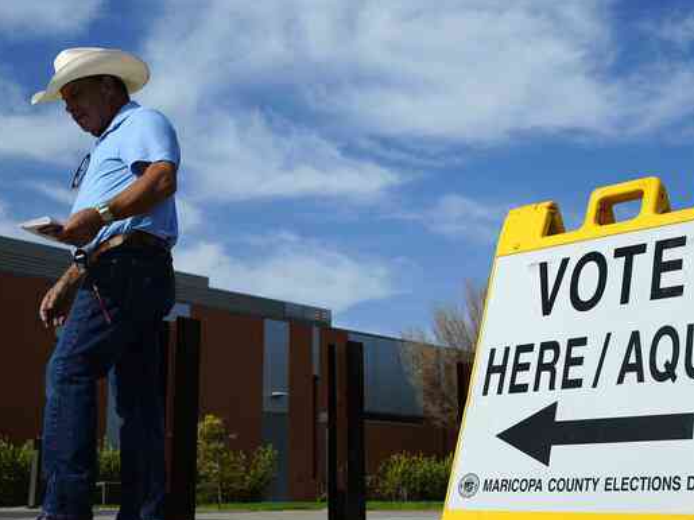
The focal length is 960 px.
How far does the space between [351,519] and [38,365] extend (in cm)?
2327

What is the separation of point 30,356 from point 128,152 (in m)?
26.3

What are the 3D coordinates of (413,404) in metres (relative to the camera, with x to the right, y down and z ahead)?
(2.86, 6.28, 41.67)

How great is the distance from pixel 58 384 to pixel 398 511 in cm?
1181

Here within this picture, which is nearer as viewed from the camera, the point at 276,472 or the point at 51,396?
the point at 51,396

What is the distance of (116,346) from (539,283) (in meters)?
1.80

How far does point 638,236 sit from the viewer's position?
289cm

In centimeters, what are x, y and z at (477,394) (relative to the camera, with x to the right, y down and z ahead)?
(41, 42, 300)

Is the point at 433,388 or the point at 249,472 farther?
the point at 433,388

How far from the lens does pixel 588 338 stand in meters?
2.81

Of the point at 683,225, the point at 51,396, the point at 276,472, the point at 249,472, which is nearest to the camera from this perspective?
the point at 683,225

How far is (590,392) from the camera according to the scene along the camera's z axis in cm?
272

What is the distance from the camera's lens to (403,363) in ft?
137

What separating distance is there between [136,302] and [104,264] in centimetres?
20

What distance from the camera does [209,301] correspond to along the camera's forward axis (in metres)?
36.7

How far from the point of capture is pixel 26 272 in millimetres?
30537

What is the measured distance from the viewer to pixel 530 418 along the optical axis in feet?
9.20

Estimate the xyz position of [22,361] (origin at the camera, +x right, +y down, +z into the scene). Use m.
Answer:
(-9.55, 2.99, 28.46)

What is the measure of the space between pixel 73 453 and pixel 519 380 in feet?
6.00

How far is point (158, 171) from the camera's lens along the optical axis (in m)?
3.91

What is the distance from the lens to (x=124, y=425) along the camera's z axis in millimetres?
4105

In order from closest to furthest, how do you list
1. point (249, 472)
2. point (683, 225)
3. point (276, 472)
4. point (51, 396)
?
point (683, 225), point (51, 396), point (249, 472), point (276, 472)

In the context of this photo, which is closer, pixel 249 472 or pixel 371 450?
pixel 249 472
